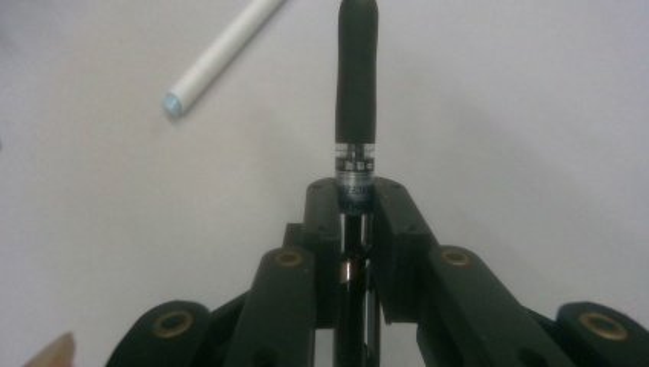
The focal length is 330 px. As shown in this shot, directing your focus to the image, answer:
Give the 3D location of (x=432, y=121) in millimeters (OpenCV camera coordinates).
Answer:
(58, -33, 176)

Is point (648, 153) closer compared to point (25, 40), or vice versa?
point (648, 153)

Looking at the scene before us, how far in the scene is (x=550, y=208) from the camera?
6.31 inches

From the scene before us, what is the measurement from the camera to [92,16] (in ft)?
0.66

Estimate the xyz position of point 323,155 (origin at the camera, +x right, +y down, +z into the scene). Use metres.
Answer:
(0.000, -0.015, 0.172)

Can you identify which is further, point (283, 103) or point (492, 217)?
point (283, 103)

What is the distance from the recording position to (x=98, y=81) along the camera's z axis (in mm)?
188

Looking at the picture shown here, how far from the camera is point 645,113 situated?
0.17 meters

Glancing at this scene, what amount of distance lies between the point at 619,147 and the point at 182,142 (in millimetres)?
225

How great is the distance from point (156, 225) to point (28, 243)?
6.3cm

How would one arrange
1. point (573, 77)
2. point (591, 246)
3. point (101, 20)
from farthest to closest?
point (101, 20), point (573, 77), point (591, 246)

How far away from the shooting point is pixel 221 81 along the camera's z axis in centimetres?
18.6

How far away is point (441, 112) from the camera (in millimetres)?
177

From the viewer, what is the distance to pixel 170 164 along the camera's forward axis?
17.2cm

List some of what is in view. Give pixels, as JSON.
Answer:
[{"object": "black pen", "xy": [355, 84]}]

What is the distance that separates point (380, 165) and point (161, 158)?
0.373 feet

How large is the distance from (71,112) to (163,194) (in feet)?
0.25

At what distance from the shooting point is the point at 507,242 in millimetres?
156
